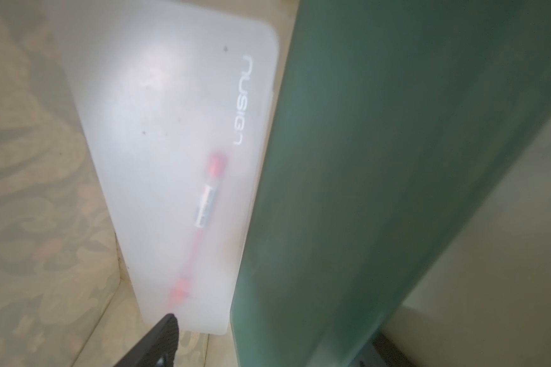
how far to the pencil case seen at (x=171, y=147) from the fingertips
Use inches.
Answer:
3.4 inches
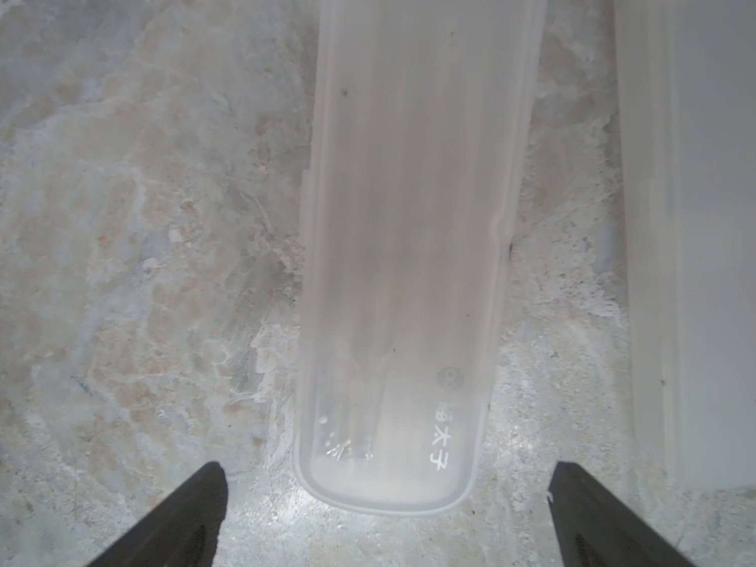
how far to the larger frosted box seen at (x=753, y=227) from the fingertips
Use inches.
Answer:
6.0 inches
